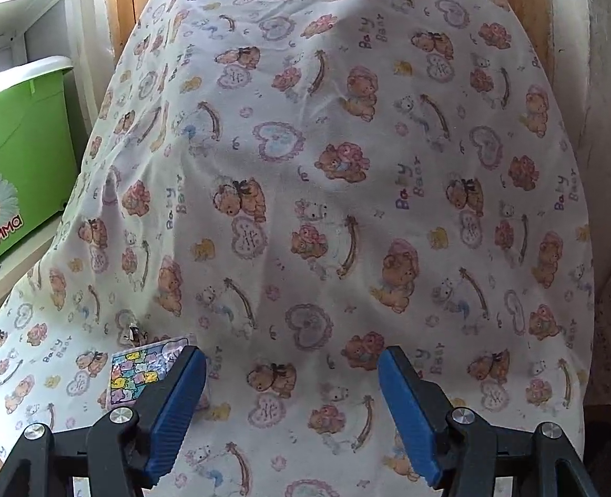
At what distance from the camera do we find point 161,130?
0.776 feet

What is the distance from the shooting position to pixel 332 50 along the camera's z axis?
209mm

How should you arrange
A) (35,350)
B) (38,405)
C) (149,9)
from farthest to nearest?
(149,9) > (35,350) > (38,405)

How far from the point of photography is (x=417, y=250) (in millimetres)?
194

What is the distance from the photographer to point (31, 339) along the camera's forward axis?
0.245 m

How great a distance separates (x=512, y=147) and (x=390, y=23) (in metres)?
0.144

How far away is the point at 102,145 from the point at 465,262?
413mm

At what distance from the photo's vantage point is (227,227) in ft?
0.702

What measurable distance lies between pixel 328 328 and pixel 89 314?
236mm

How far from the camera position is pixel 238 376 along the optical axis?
224mm

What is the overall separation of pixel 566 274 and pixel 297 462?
266mm

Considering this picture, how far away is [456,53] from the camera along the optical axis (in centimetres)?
21.6

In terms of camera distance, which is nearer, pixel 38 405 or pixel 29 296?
pixel 38 405

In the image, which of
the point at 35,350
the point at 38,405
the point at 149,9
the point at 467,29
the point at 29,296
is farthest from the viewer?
the point at 149,9

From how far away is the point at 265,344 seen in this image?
0.227 meters

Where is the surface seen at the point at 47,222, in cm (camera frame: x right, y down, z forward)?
(-46.0, -5.5, 44.1)

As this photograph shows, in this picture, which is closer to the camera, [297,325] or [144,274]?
[297,325]

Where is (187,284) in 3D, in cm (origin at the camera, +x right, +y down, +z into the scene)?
(-8.9, 2.7, 23.0)

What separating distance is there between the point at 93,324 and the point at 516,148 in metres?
0.419

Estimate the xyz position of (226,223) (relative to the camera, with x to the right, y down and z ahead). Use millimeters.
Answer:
(-53, -17, 213)

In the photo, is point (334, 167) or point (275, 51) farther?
point (275, 51)

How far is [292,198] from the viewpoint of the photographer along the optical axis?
0.193 meters

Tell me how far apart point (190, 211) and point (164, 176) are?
1.41 inches
